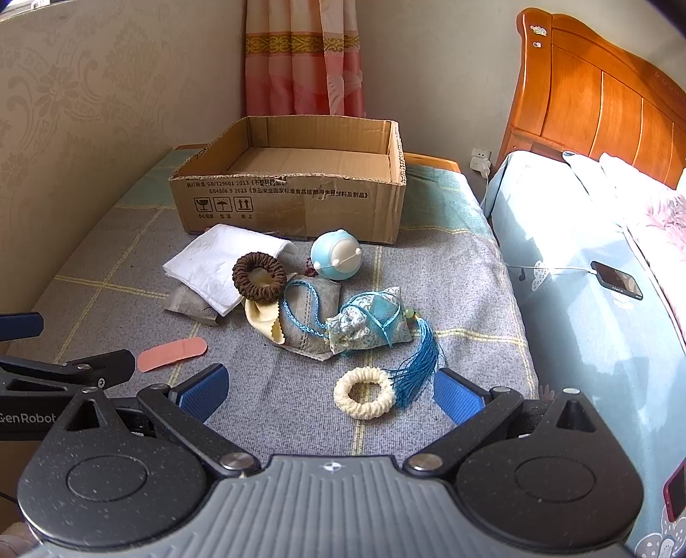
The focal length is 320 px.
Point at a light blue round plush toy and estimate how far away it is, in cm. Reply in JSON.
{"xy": [337, 253], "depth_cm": 27.7}
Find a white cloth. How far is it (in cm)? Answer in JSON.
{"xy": [203, 266], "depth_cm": 27.8}
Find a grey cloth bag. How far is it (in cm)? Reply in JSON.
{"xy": [299, 297], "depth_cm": 27.0}
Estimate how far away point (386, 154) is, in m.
0.493
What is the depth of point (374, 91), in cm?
108.0
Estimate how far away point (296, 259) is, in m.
0.330
